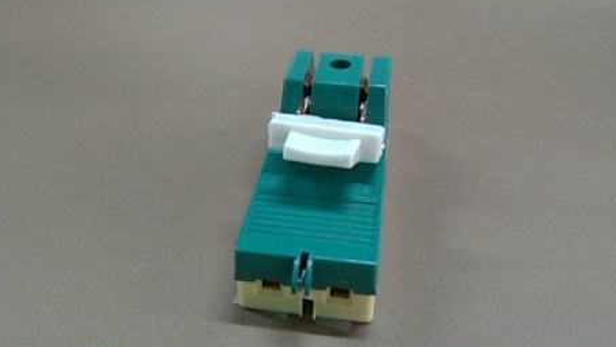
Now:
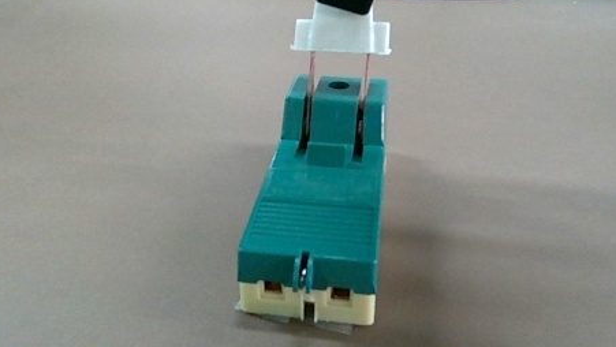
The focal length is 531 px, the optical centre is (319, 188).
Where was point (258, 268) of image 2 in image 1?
[256, 268]
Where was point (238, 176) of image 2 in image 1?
[235, 155]
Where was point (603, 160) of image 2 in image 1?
[609, 138]
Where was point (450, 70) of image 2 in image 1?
[454, 35]
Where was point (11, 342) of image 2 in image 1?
[8, 336]
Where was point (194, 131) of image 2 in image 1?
[189, 104]
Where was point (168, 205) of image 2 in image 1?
[164, 187]
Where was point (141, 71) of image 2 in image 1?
[133, 35]
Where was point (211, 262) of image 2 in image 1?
[208, 251]
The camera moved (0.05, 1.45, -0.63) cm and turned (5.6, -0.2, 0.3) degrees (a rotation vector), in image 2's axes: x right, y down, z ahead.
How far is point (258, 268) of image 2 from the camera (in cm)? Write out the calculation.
Match in image 1: (256, 268)
Lens distortion: small
With the camera's turn undone = (256, 268) rotated by (-5.6, 0.2, -0.3) degrees = (257, 322)
Disparity in y = 322 - 268 = 54 px
Pixels from centre = 322 - 188 = 134 px
Depth = (focal length * move down - pixels from centre * move ahead) / disparity = (531 * 1.45 - 134 * (-0.63)) / 54 = (769.95 - (-84.42)) / 54 = 854.37 / 54 = 15.8 cm
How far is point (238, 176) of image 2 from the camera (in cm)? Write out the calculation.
Match in image 1: (235, 155)
Lens distortion: small
With the camera's turn undone = (235, 155) rotated by (-5.6, 0.2, -0.3) degrees = (237, 207)
Disparity in y = 207 - 176 = 31 px
Pixels from centre = 207 - 188 = 19 px
Depth = (focal length * move down - pixels from centre * move ahead) / disparity = (531 * 1.45 - 19 * (-0.63)) / 31 = (769.95 - (-11.97)) / 31 = 781.92 / 31 = 25.2 cm
